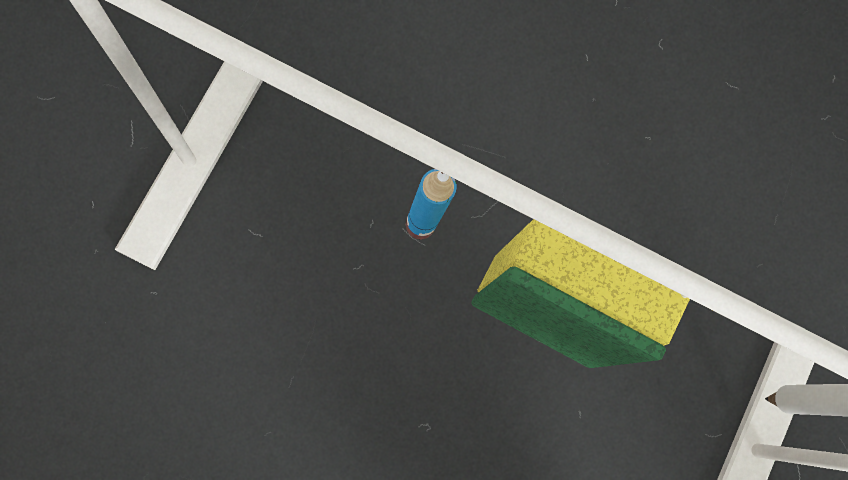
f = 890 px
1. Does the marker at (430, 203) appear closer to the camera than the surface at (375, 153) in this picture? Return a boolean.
True
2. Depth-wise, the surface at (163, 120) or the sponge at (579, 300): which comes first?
Going with the sponge at (579, 300).
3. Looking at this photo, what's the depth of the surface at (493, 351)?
I'd estimate 64.9 centimetres.
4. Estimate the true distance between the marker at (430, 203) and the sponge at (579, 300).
It's about 7.8 centimetres.
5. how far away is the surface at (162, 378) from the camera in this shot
The surface at (162, 378) sits about 62.5 centimetres away.
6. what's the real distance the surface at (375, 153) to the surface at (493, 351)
Around 17.1 centimetres.
